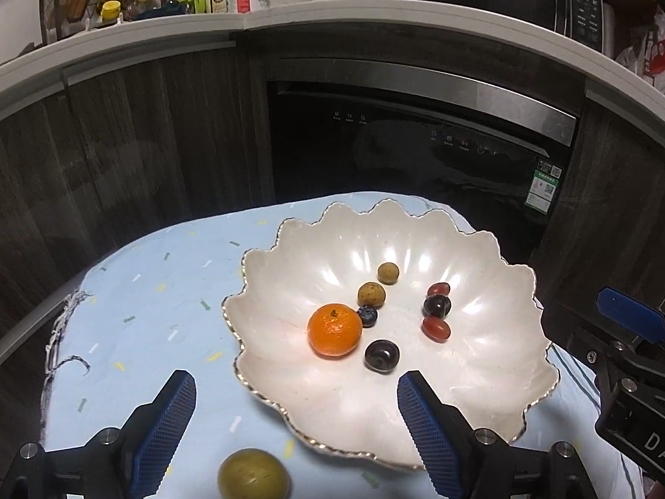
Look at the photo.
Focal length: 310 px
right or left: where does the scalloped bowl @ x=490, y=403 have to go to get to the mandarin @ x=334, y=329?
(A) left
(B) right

A

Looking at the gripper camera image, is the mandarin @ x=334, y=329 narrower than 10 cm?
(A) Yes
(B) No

A

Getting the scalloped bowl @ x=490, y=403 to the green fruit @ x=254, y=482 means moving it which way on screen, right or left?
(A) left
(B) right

A

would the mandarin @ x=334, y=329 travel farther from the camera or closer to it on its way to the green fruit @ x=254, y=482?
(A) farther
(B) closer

B

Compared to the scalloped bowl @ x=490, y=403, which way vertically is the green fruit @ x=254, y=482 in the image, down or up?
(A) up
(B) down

B

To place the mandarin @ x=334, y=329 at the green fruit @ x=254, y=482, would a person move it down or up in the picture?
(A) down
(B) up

A

